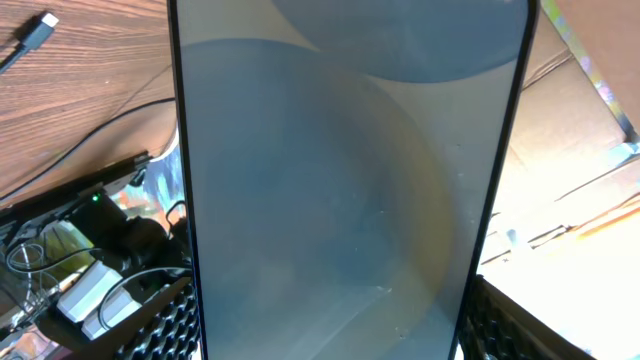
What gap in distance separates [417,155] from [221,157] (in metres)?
0.045

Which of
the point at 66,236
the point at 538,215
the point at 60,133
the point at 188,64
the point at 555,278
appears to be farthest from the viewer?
the point at 555,278

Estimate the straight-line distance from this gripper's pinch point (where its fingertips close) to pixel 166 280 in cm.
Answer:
45.5

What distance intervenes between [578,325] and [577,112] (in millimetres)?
684

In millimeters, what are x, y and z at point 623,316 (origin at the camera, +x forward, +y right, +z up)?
(972, 912, -409)

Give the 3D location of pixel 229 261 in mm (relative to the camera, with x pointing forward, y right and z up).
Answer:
(82, -23, -20)

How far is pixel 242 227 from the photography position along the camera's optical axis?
0.260 feet

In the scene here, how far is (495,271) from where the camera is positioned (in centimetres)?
100.6

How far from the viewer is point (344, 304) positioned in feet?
0.280

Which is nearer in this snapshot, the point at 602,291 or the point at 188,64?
the point at 188,64

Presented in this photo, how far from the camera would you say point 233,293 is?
85mm

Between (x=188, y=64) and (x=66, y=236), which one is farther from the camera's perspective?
(x=66, y=236)

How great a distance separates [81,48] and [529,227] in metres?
1.070

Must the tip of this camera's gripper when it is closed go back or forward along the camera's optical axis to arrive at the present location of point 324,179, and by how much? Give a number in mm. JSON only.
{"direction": "back", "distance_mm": 19}

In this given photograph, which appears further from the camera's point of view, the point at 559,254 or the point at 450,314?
the point at 559,254

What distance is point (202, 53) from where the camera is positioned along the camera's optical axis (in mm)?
68

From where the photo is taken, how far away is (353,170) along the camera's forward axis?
7.5 centimetres

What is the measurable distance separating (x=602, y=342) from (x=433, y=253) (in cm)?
136.8

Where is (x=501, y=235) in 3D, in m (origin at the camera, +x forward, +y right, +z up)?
(0.959, 0.536, -0.163)

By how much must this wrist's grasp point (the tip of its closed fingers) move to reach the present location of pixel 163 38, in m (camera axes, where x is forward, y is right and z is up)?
(0.250, -0.168, 0.186)

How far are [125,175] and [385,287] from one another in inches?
23.39

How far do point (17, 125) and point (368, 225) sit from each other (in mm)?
360

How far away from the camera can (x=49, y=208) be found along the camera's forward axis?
0.432 meters

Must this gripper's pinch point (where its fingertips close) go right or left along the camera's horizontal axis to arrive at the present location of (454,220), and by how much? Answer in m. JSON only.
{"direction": "right", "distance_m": 0.033}

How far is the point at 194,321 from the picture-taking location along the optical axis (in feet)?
0.293

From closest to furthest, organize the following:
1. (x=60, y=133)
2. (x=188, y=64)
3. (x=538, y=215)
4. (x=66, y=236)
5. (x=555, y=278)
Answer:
(x=188, y=64) < (x=60, y=133) < (x=66, y=236) < (x=538, y=215) < (x=555, y=278)

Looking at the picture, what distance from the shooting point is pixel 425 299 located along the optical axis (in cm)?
8.3
